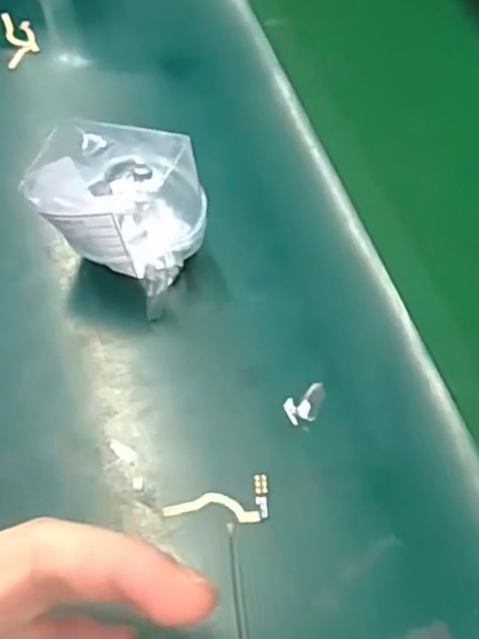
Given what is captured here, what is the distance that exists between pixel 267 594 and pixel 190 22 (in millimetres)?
294

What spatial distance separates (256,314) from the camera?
1.086ft

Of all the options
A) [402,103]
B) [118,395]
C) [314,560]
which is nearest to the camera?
[314,560]

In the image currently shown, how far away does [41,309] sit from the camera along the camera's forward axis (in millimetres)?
332

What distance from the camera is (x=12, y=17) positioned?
1.355ft

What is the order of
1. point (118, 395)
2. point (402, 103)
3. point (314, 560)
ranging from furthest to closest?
1. point (402, 103)
2. point (118, 395)
3. point (314, 560)

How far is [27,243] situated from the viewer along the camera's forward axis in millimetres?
347

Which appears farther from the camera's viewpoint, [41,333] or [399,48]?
[399,48]

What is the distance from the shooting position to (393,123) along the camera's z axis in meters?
0.395

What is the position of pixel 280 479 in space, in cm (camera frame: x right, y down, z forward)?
(1.6, 6.4, 30.0)

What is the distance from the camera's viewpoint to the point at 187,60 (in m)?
0.387

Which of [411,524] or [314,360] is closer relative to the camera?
[411,524]

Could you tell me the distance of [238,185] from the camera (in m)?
0.352

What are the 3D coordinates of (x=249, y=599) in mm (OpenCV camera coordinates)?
(4, 104, 281)

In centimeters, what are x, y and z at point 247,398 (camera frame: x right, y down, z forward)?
(0.3, 3.3, 31.5)

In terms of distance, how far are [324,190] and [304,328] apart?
6.9cm

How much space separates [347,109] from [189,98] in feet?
0.287

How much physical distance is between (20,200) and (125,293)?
74 millimetres

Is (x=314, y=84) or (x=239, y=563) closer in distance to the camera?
(x=239, y=563)

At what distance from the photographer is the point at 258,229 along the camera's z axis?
0.345 metres

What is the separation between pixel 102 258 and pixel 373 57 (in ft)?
0.653

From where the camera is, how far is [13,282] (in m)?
0.337

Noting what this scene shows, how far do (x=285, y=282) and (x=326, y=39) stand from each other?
0.540ft
